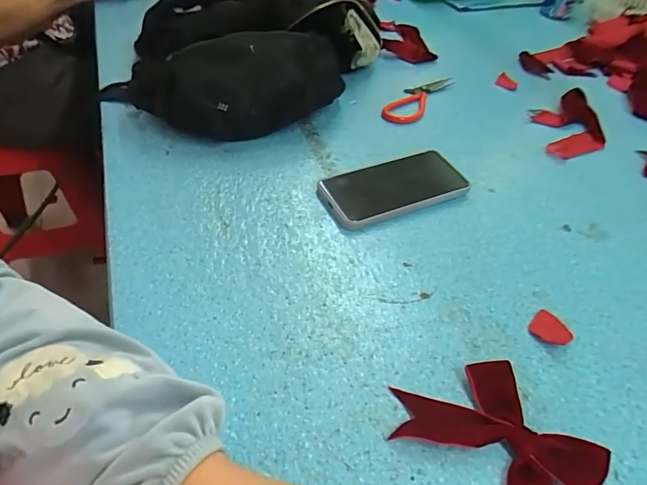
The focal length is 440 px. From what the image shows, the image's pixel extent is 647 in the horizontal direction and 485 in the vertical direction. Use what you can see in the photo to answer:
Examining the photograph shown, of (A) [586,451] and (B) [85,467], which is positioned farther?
(A) [586,451]

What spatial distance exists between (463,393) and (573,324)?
0.439 feet

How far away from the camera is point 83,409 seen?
22.9 centimetres

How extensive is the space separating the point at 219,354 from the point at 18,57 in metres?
0.728

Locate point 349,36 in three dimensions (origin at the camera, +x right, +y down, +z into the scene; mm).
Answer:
(35, -280, 603)

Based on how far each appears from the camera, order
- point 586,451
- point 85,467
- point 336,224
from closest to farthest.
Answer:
point 85,467, point 586,451, point 336,224

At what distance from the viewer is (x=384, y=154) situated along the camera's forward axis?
0.538 m

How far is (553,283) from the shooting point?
17.02 inches

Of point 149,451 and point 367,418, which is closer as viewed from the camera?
point 149,451

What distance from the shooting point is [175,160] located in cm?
51.1

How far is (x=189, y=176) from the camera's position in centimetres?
49.0

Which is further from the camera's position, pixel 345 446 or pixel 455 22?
pixel 455 22

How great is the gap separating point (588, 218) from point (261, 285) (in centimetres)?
37.2

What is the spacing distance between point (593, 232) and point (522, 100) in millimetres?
270

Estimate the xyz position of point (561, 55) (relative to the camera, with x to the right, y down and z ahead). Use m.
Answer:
(0.421, -0.331, 0.785)

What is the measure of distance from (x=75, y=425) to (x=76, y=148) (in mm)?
666

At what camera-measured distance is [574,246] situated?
1.544 feet

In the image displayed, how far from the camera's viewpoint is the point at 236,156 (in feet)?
1.723

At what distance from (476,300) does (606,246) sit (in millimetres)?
178

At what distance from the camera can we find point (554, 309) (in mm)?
412

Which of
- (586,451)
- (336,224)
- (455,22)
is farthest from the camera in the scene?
(455,22)

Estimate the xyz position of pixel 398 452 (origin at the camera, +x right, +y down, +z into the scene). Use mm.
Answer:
(53, 149, 315)

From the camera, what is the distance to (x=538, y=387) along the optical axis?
0.358m
